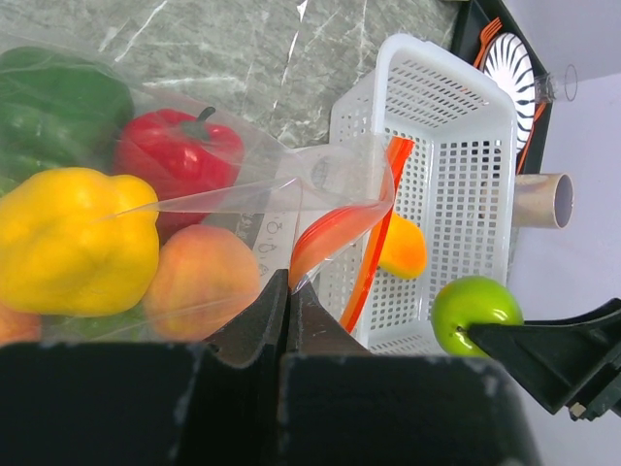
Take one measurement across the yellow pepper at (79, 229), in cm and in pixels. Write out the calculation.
True span ≈ 7.8 cm
Endpoints: (79, 168), (79, 316)
Apparent span = 316 − 168 = 148 px
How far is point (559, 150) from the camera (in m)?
0.780
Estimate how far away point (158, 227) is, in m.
0.225
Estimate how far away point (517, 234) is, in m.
0.791
